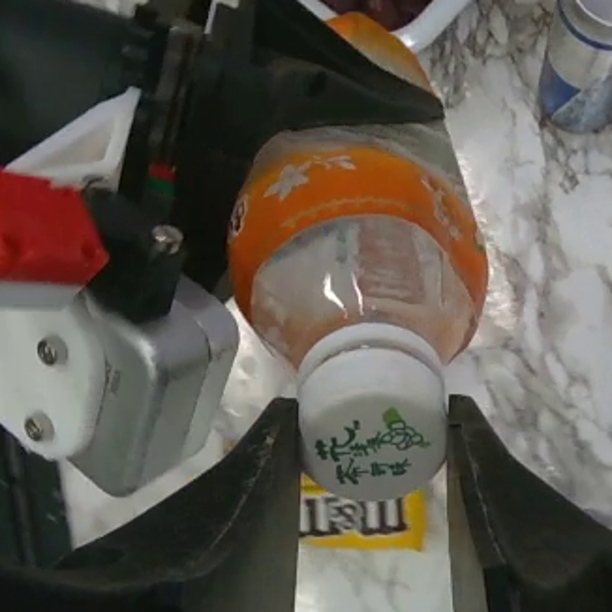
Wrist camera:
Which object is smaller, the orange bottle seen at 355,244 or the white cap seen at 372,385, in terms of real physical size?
The white cap
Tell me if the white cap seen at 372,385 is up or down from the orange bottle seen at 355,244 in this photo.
Down
